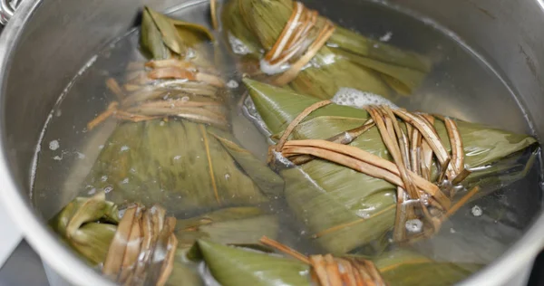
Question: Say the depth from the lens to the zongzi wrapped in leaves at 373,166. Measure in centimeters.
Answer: 31.6 centimeters, roughly.

